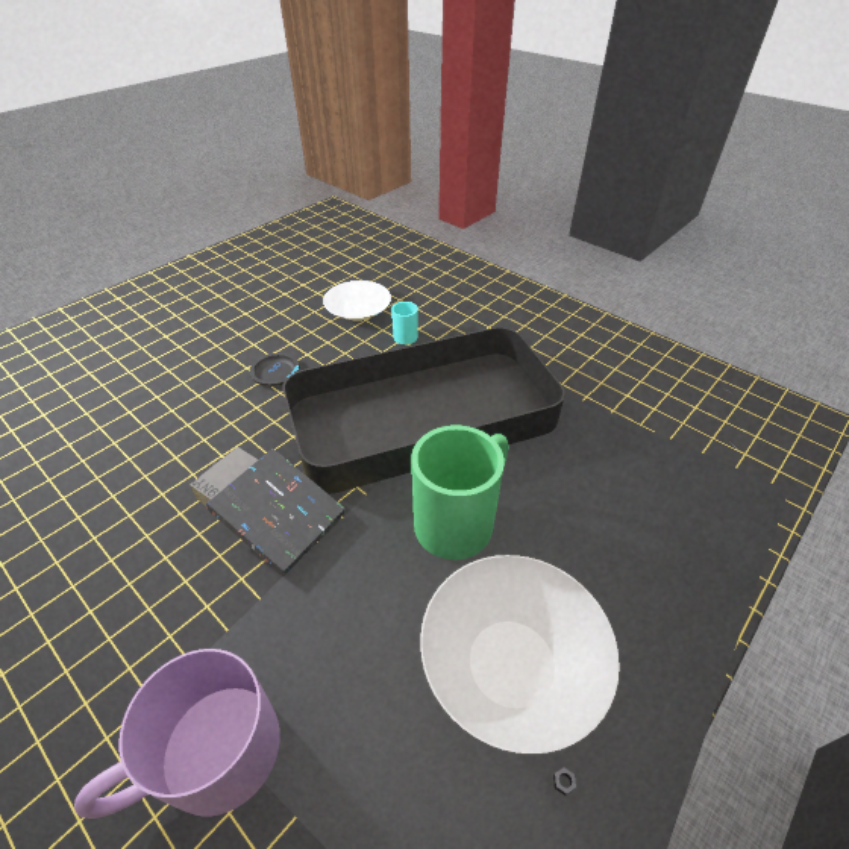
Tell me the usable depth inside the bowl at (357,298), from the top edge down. ~1.7 centimetres
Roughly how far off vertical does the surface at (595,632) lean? ~39°
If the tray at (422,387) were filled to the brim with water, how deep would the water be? ~3.9 centimetres
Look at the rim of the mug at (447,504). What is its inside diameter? ~6.5 centimetres
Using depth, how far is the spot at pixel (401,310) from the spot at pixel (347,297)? ~10.5 centimetres
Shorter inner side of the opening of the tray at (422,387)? ~14.2 centimetres
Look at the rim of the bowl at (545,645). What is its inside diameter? ~13.6 centimetres
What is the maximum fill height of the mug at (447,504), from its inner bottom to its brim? ~8.9 centimetres
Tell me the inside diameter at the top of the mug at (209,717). ~7.8 centimetres
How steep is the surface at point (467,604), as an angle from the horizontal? ~44°
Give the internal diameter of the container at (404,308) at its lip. ~2.9 centimetres
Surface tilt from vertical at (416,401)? ~90°
